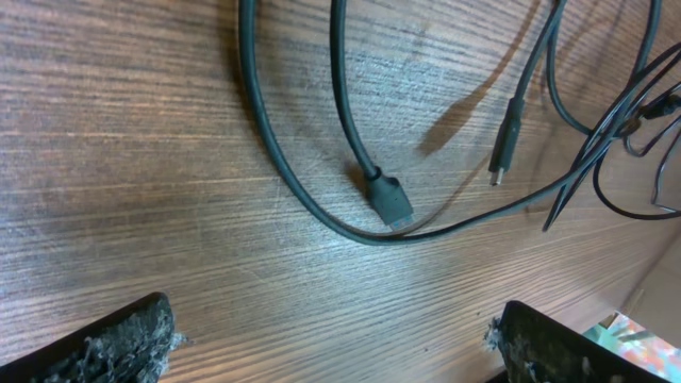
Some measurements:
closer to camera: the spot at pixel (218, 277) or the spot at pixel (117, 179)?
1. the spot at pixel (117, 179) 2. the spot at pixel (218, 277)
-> 1
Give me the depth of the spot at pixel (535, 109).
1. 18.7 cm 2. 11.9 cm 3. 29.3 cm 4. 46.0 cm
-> 1
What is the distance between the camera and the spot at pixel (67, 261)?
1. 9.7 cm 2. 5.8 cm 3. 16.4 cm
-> 1
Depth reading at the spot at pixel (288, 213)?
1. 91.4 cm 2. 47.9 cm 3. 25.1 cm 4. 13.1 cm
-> 4
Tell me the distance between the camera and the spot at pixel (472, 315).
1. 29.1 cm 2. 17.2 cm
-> 1
